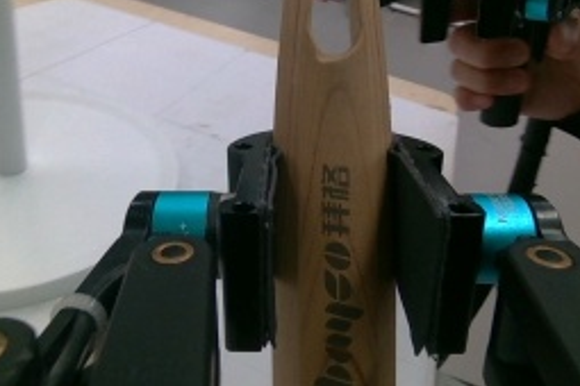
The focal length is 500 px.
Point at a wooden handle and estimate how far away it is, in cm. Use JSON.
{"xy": [333, 359], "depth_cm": 8.1}
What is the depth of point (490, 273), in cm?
7.5
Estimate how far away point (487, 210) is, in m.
0.078
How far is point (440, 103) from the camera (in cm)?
56.2
